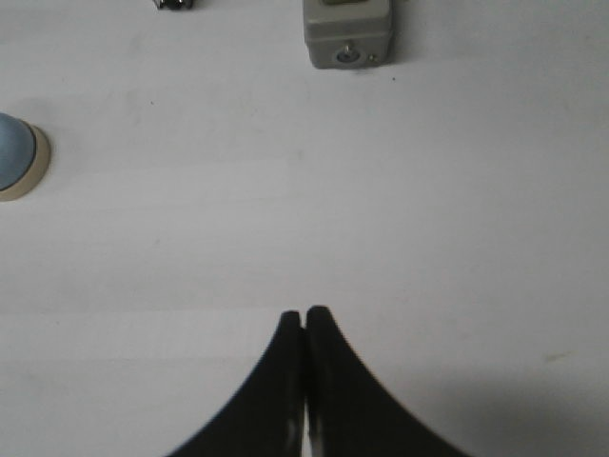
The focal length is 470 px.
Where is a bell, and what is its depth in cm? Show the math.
Pixel: (19, 157)
Opposite edges: (26, 122), (26, 193)
Span in pixels = 193 - 122 = 71 px
Physical span ≈ 5.3 cm
Distance = focal length · physical span / span in pixels = 470 · 5.3 / 71 = 35.1 cm
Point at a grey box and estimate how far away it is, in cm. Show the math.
Pixel: (347, 32)
Opposite edges: (304, 34), (393, 34)
Span in pixels = 393 - 304 = 89 px
Physical span ≈ 6.0 cm
Distance = focal length · physical span / span in pixels = 470 · 6.0 / 89 = 31.7 cm
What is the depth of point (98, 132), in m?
0.361
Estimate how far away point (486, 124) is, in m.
0.331
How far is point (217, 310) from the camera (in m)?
0.309
